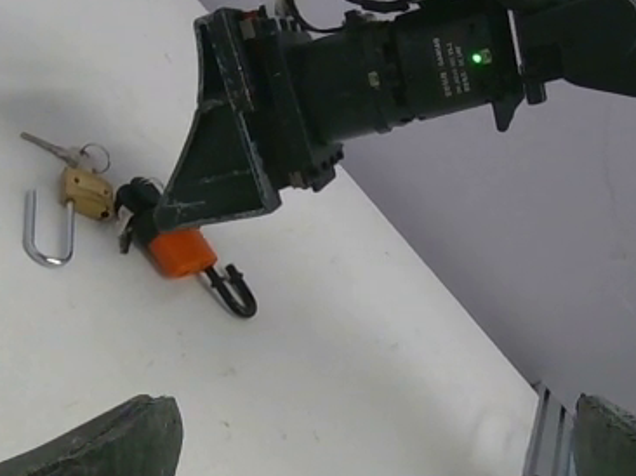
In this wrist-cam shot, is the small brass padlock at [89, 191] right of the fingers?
nope
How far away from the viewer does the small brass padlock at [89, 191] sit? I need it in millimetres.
The small brass padlock at [89, 191] is at a depth of 400 mm.
